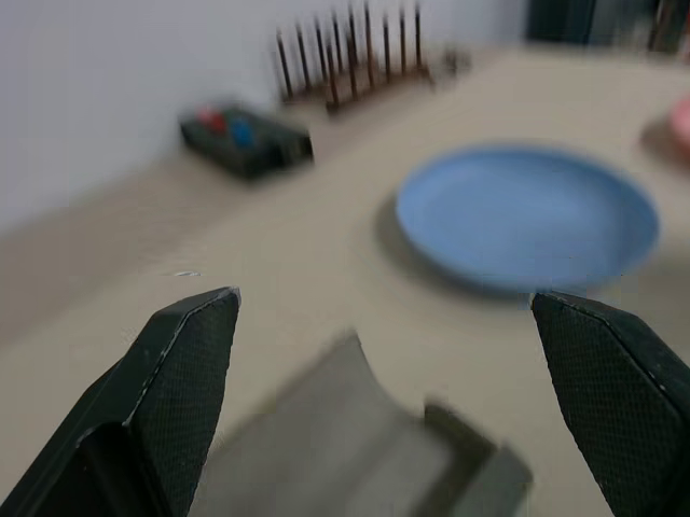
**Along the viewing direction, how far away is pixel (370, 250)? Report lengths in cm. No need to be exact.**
Looks like 34 cm.

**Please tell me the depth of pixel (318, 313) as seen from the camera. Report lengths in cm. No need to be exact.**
Somewhere near 29 cm.

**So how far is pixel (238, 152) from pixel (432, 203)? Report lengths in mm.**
Roughly 214 mm in a straight line.

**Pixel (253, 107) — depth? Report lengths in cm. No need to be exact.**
It's roughly 60 cm from the lens.

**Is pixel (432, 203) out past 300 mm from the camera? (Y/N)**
Y

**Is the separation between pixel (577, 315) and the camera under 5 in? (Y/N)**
Y

